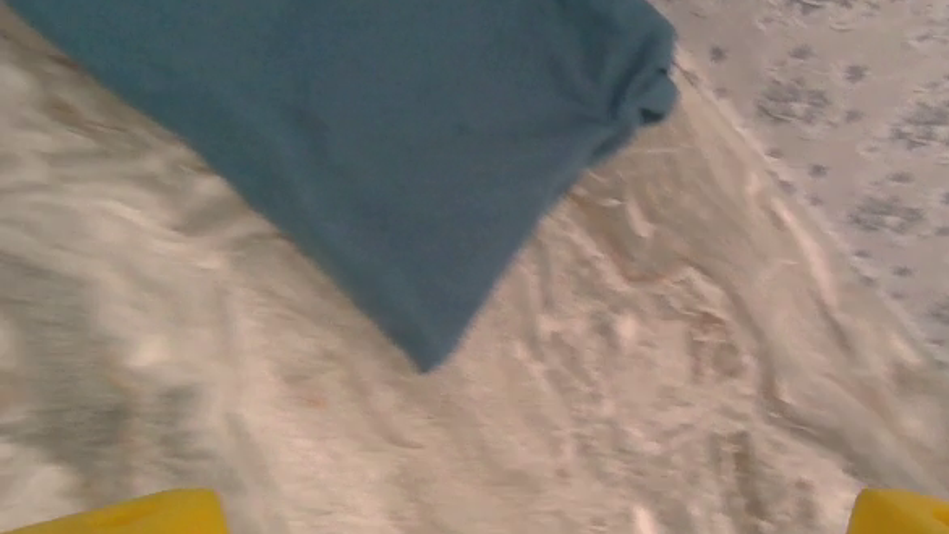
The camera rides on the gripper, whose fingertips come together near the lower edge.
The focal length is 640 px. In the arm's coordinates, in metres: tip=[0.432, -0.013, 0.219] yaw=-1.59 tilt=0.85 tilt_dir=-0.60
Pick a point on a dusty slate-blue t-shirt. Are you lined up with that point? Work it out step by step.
Dusty slate-blue t-shirt: pixel (400, 73)
Going straight down, the gripper lands at: (279, 470)
Error right in the picture: about 0.031 m
Error up in the picture: about 0.172 m
Picture right, in the arm's axes = (cos(yaw), sin(yaw)) = (cos(-1.59), sin(-1.59)) = (-0.019, -1.000)
Picture up, in the arm's axes = (-sin(yaw), cos(yaw)) = (1.000, -0.019)
Move = error right * picture right + error up * picture up = 0.031 * (-0.019, -1.000) + 0.172 * (1.000, -0.019) = (0.171, -0.034) m
New position = tip + move = (0.432, -0.013) + (0.171, -0.034) = (0.603, -0.047) m
Distance to move = sqrt(0.171^2 + (-0.034)^2) = 0.174 m
Lined up (within 0.02 m)? 0.174 >= 0.02, so no
